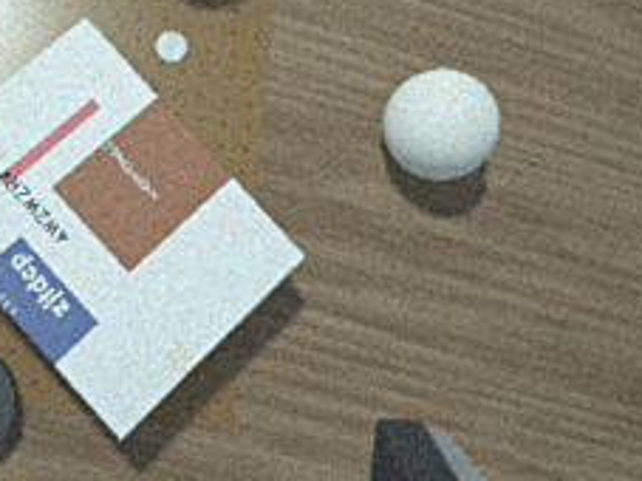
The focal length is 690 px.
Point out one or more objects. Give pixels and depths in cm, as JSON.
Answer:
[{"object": "box", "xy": [97, 224], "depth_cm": 35.0}, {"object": "coin", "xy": [171, 46], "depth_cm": 41.8}]

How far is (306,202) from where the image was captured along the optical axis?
0.444m

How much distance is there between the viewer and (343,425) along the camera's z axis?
1.444 ft

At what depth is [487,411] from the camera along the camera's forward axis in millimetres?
473

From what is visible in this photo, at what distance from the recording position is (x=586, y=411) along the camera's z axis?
19.51 inches

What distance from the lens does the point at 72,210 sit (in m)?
0.346
